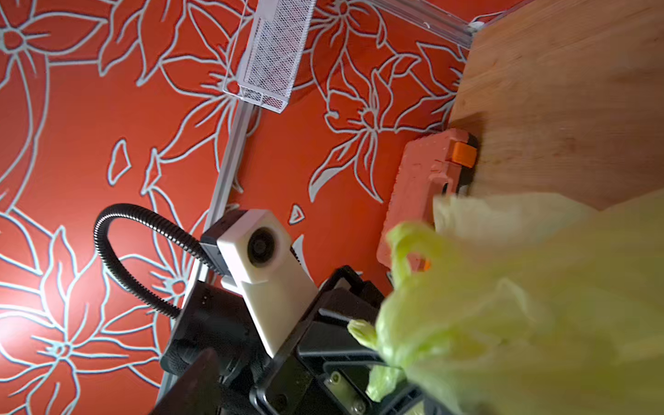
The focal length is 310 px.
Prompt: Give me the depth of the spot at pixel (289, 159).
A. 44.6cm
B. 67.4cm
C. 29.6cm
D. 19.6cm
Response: B

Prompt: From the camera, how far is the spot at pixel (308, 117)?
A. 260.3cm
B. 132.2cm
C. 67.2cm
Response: C

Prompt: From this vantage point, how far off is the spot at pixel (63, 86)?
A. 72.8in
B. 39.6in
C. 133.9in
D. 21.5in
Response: D

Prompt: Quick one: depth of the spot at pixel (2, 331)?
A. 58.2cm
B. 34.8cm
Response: A

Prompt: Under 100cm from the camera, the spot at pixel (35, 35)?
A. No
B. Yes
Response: B

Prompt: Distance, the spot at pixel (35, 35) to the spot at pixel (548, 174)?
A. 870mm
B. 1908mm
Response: A

